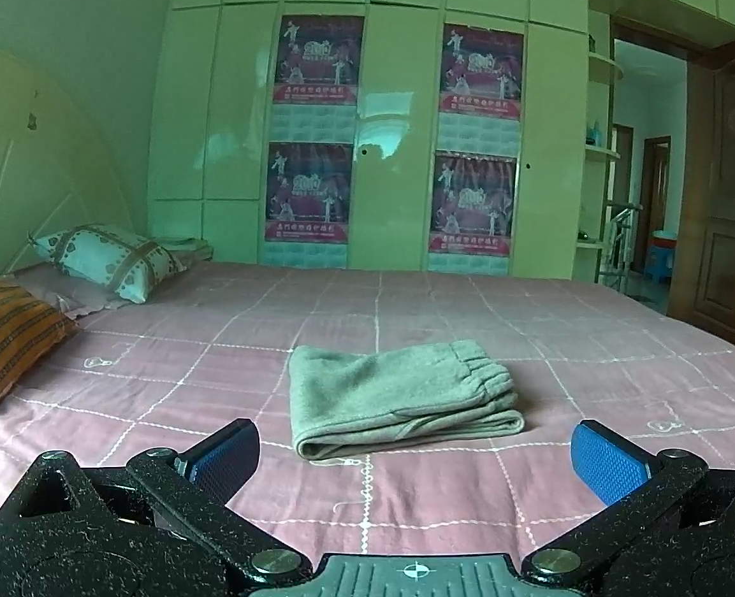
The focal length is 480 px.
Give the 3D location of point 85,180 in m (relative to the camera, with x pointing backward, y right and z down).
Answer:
(-1.446, -1.011, -0.418)

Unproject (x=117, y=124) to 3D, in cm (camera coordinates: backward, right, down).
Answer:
(-165.2, -102.4, -70.0)

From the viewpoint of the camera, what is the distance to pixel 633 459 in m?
0.095

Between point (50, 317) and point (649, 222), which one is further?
point (649, 222)

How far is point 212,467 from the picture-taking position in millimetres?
104

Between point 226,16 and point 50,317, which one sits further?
point 226,16

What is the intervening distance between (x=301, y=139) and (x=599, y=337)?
155.8cm

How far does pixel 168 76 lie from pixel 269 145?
2.057 ft

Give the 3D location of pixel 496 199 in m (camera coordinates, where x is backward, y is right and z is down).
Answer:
(-2.085, 0.578, -0.455)

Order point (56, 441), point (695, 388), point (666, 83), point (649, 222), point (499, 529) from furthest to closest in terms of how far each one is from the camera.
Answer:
point (649, 222) > point (666, 83) > point (695, 388) > point (56, 441) > point (499, 529)

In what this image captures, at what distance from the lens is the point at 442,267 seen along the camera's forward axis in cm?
214.7

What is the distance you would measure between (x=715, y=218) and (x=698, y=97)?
2.748 ft

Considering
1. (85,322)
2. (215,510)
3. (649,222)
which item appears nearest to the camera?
(215,510)

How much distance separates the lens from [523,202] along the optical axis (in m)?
2.090

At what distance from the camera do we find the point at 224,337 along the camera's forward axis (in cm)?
85.4

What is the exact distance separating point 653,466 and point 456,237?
2.084 meters

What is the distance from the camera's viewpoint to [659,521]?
6.6 centimetres

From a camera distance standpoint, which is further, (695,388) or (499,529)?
(695,388)

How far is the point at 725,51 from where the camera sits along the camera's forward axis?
6.663ft

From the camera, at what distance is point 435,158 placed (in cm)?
204.2

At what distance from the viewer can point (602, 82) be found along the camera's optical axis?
2.225 meters

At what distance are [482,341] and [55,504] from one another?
860 millimetres

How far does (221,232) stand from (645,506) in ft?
7.168
